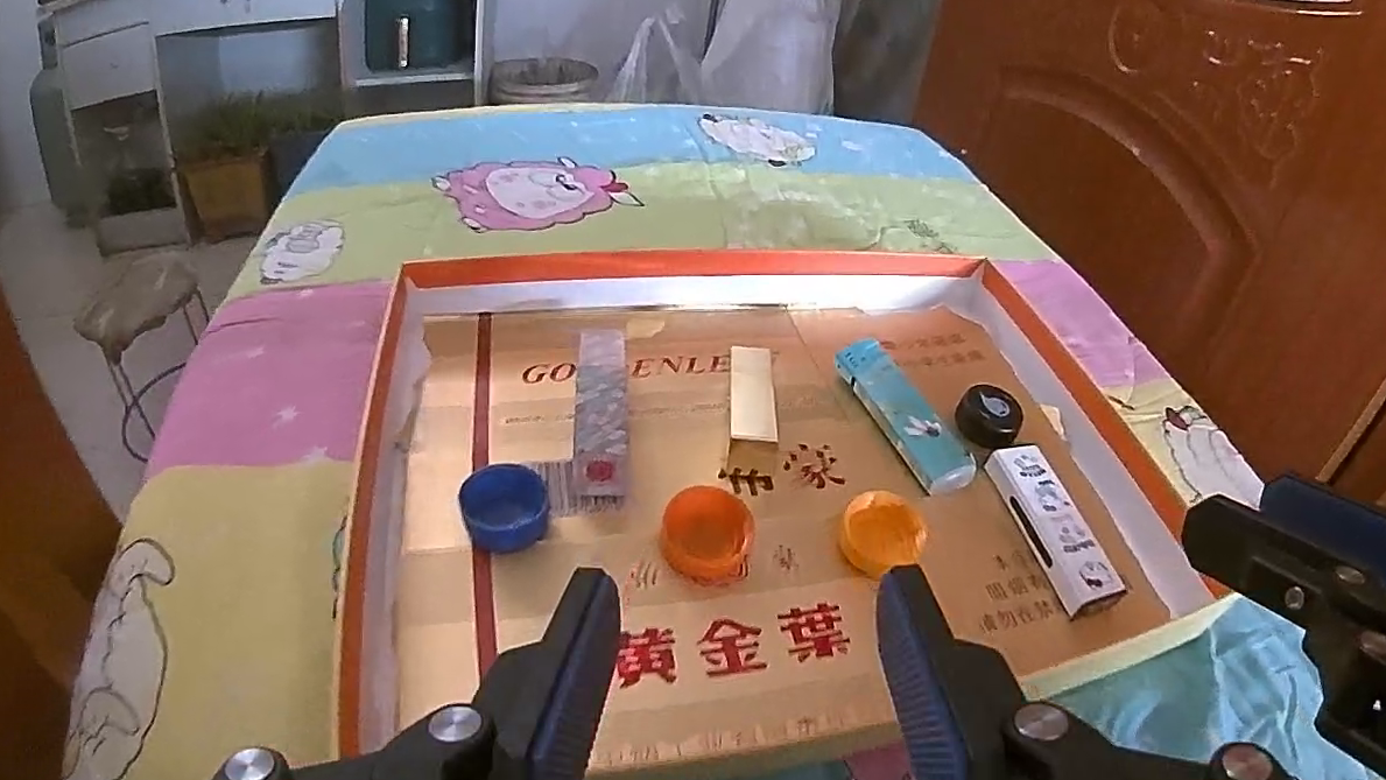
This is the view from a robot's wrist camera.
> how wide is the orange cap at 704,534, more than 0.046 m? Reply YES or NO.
NO
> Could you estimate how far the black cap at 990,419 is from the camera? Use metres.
0.295 m
